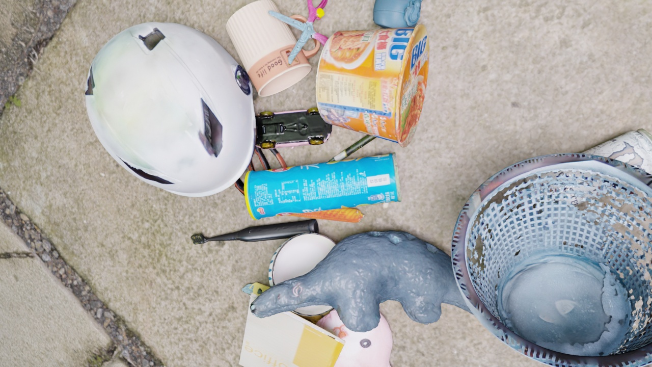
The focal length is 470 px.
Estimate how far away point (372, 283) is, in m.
0.589
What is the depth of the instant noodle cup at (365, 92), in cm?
60.0
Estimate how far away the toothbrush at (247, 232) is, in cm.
73.2
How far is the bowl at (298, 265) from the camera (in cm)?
68.6
